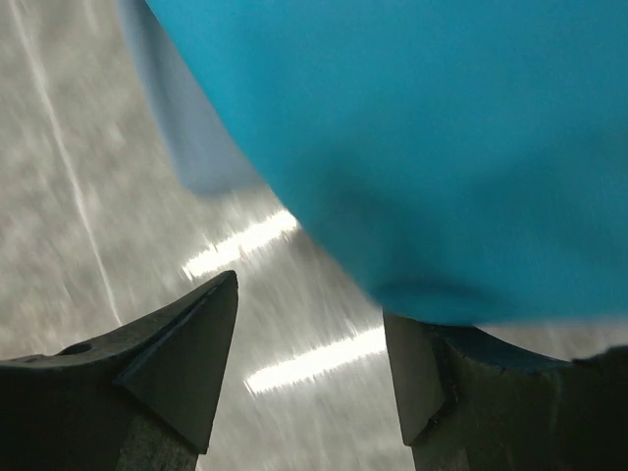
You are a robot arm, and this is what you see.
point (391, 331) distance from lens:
128 millimetres
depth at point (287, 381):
194 millimetres
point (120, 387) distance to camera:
64 millimetres
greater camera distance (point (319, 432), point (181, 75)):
Point (319, 432)
